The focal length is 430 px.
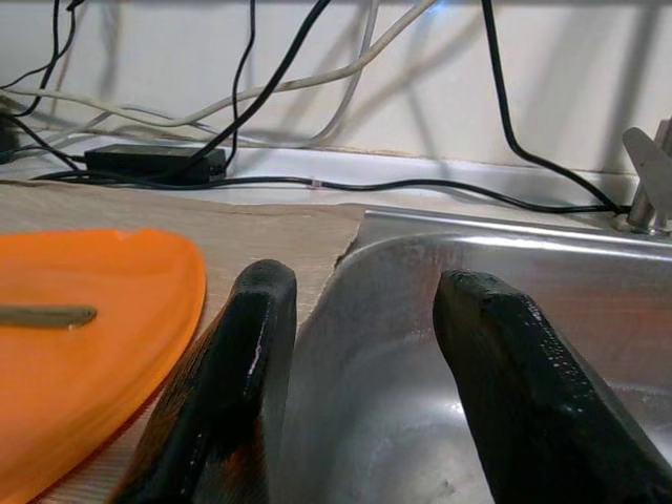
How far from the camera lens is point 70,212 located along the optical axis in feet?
1.074

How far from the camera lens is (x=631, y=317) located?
33.4 centimetres

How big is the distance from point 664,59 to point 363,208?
0.287 meters

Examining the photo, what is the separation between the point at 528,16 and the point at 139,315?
39.3 centimetres

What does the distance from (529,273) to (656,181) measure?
0.365 feet

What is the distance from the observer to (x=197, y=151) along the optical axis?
411 millimetres

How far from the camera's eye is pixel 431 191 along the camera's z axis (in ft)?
1.400

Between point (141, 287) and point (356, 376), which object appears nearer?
point (141, 287)

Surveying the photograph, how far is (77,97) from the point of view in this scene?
47.3 centimetres

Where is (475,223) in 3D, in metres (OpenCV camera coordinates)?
(0.116, -0.021, 0.351)

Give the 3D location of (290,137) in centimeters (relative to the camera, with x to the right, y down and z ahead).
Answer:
(-5.0, -12.1, 45.7)

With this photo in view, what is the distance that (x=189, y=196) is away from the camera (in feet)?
1.326

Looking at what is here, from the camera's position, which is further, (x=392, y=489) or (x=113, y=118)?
(x=113, y=118)

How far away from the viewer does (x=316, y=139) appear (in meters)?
0.446

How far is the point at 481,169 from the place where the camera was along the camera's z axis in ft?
1.371

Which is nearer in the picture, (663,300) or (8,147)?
(663,300)

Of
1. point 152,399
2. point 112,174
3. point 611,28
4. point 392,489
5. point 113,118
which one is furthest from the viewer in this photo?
point 113,118

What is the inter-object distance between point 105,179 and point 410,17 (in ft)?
1.052

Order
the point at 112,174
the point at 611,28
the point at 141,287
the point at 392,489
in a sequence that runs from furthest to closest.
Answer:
1. the point at 112,174
2. the point at 611,28
3. the point at 392,489
4. the point at 141,287

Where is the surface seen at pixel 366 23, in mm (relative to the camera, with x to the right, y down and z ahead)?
(29, -216, 401)

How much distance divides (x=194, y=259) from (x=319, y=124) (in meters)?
0.268

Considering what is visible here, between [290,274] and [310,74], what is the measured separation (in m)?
0.372

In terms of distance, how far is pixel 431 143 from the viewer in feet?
1.405
